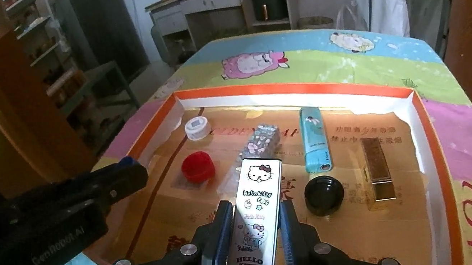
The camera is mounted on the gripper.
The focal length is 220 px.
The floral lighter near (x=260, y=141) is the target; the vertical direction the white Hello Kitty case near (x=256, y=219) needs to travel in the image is up.
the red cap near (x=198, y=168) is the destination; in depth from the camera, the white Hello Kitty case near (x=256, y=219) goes farther
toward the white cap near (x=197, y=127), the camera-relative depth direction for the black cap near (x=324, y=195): farther
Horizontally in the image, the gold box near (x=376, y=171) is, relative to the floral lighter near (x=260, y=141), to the right.
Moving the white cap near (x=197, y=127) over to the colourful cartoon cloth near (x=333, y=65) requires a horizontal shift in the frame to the right.
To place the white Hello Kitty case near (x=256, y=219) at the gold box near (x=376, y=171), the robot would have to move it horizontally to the right in the image.
